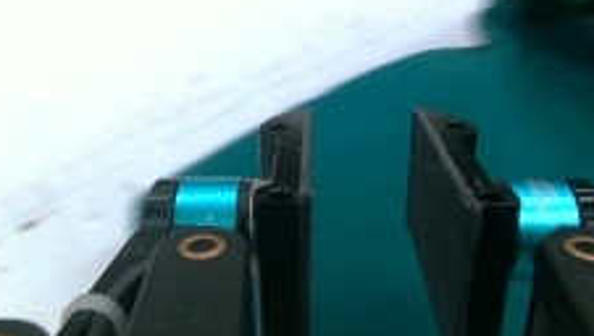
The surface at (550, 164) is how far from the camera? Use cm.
21.2 cm from the camera.
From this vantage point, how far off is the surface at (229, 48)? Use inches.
It's about 9.7 in away.
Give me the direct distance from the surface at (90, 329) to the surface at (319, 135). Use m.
I get 0.151 m.
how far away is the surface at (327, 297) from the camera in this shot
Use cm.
I'd say 17.0 cm.
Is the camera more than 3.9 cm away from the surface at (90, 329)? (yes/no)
yes
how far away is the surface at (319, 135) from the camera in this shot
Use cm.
Its depth is about 21.1 cm.
